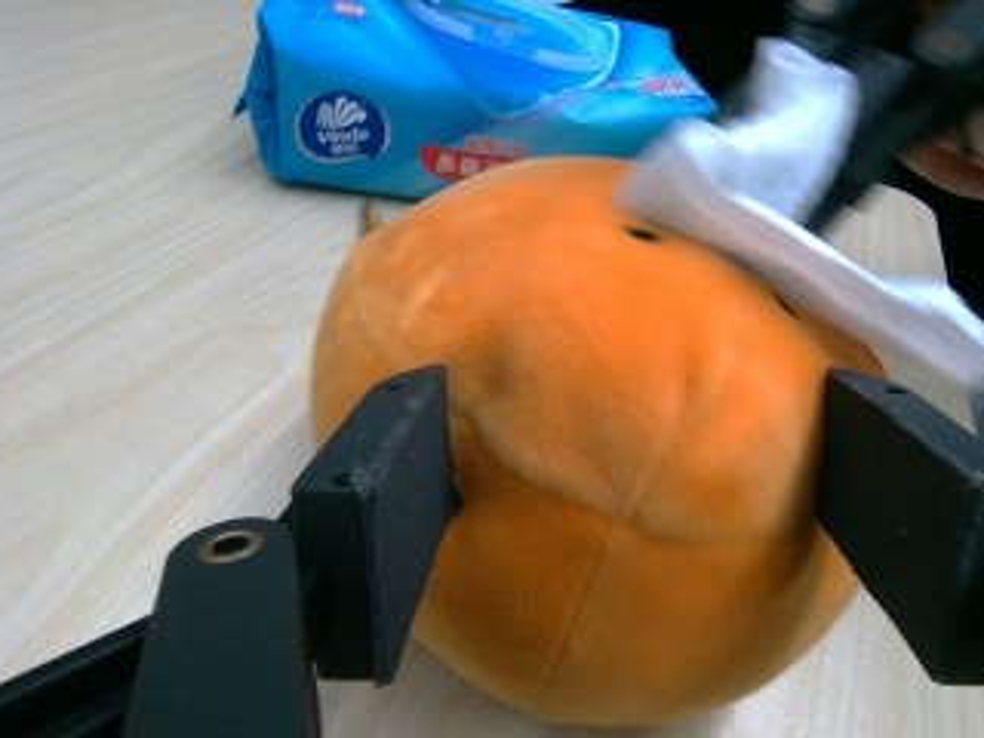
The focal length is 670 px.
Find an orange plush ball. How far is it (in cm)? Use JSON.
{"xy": [641, 579], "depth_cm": 8.6}
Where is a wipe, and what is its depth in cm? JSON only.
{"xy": [730, 179], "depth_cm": 11.1}
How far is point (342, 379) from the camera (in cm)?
10.4
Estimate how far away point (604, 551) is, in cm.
8.6
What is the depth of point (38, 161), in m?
0.26
